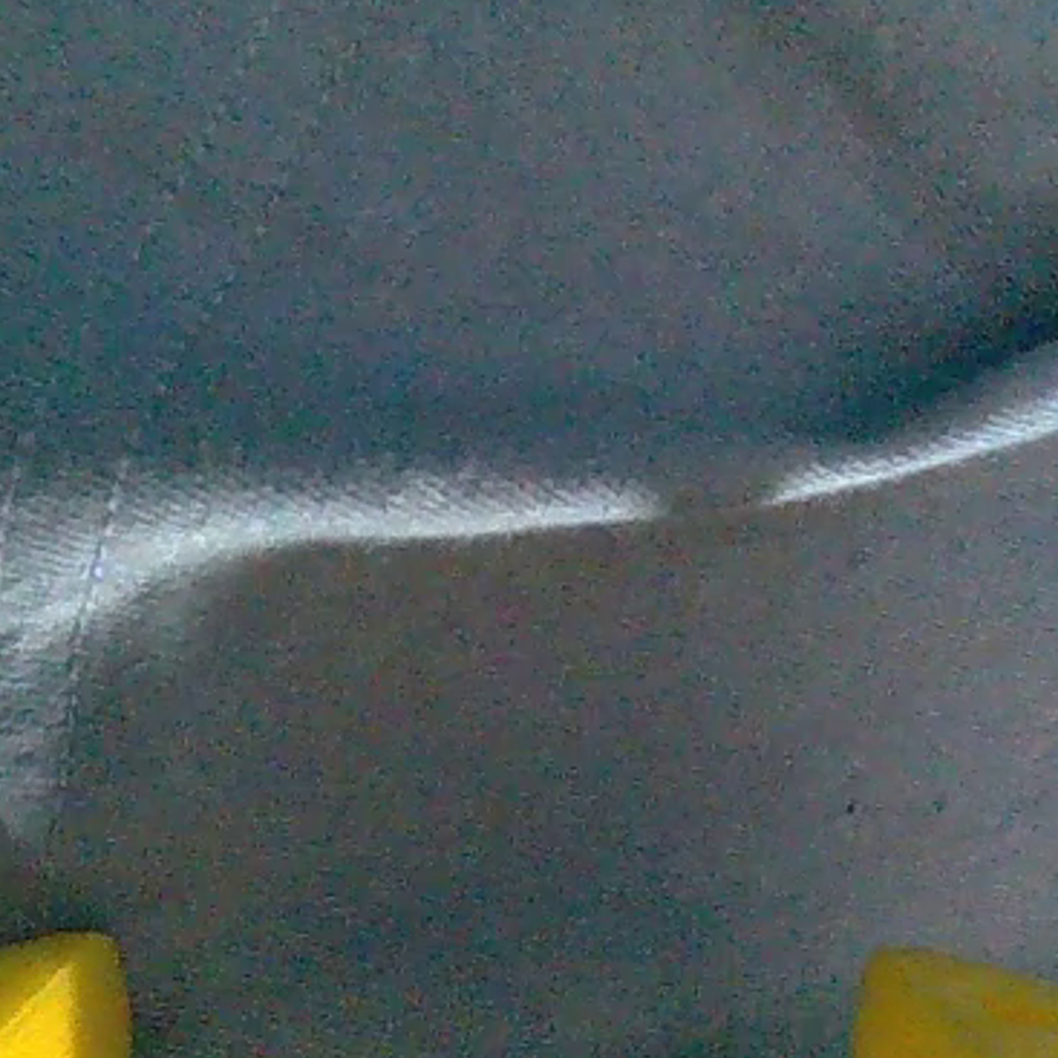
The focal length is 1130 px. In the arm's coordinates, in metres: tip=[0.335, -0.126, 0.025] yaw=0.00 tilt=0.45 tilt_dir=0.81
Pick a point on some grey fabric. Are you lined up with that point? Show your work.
Grey fabric: pixel (373, 465)
Spot straight below the gripper: (468, 974)
Error right in the picture ≈ -0.007 m
Error up in the picture ≈ 0.044 m
Picture right, in the arm's axes = (cos(yaw), sin(yaw)) = (cos(0.00), sin(0.00)) = (1.000, 0.000)
Picture up, in the arm's axes = (-sin(yaw), cos(yaw)) = (0.000, 1.000)
Move = error right × picture right + error up × picture up = -0.007 × (1.000, 0.000) + 0.044 × (0.000, 1.000) = (-0.007, 0.044) m
Goal = tip + move = (0.335, -0.126) + (-0.007, 0.044) = (0.328, -0.082) m
Length of the move = √((-0.007)² + 0.044²) = 0.045 m
Lined up (within 0.02 m)? 0.045 ≥ 0.02, so no
